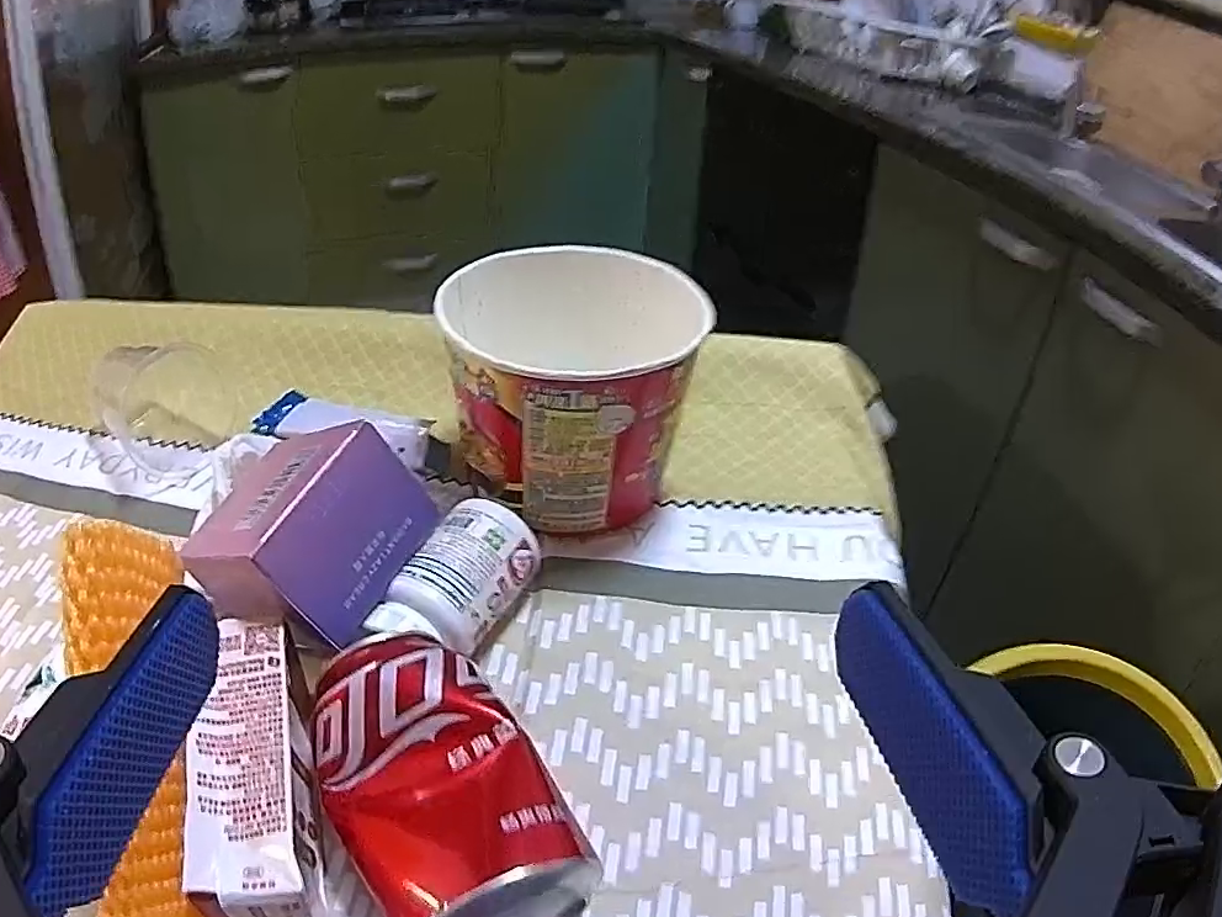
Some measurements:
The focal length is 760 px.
**Would the centre of the photo get closer to the orange sponge if the orange sponge were nudged slightly leftward?**
no

**If an object sitting exactly at the photo's centre swapped places with the small drink carton at (x=254, y=796), which way would the small drink carton at (x=254, y=796) move, right or left?**
right

**Which vertical edge of the frame is the closest one to the orange sponge, left or right?**
left

**Which of the orange sponge or the upright noodle cup could a straight wire from the camera reach using the shorter length?**
the orange sponge

**If this image were split down the middle into two tiles, which tile would hold the small drink carton at (x=254, y=796), right or left?**
left

